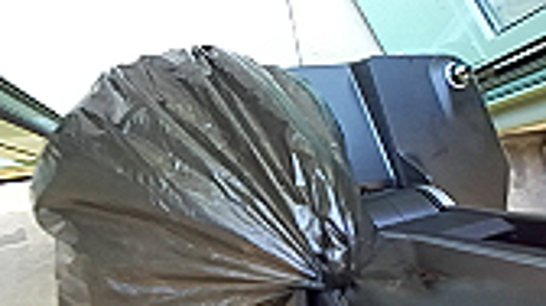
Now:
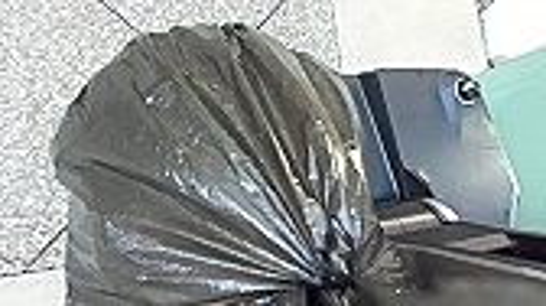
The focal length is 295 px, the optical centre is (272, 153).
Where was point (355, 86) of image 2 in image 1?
[349, 77]
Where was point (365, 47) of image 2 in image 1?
[356, 33]
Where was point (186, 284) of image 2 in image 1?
out of view
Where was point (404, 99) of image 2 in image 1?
[396, 86]
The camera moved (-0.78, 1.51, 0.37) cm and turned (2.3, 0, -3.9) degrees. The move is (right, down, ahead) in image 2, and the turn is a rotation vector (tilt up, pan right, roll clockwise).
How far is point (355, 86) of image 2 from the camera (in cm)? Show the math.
In image 1: (349, 77)
Lens distortion: small
With the camera's turn undone = (349, 77) rotated by (-2.3, 0, 3.9) degrees = (353, 95)
Disparity in y = 95 - 86 = 9 px, too small to triangulate
Depth ~ 59.8 cm
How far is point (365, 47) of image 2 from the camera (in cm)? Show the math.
In image 1: (356, 33)
Lens distortion: small
With the camera's turn undone = (356, 33) rotated by (-2.3, 0, 3.9) degrees = (362, 52)
Disparity in y = 52 - 47 = 5 px, too small to triangulate
Depth ~ 91.3 cm
